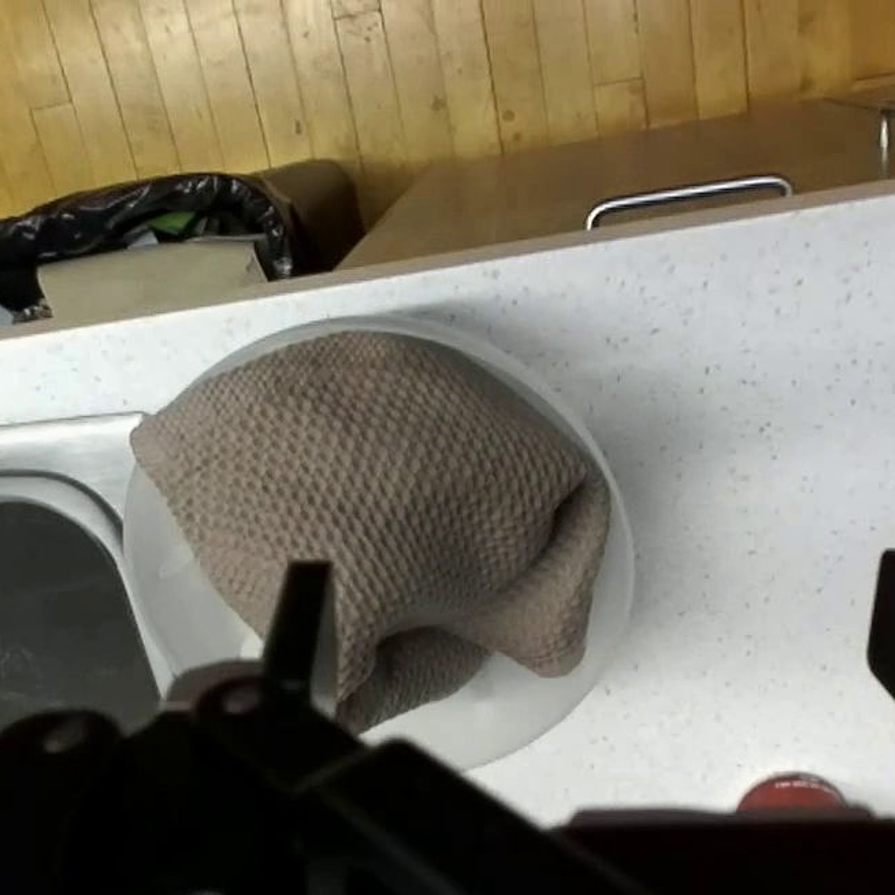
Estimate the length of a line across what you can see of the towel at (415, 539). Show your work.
Real size: about 14.6 cm
Edges: (278, 349), (495, 650)
Apparent size = sqrt((495 - 278)^2 + (650 - 349)^2) = 371 px
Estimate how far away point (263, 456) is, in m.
0.357
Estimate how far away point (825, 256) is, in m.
0.402
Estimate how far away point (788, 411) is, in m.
0.428
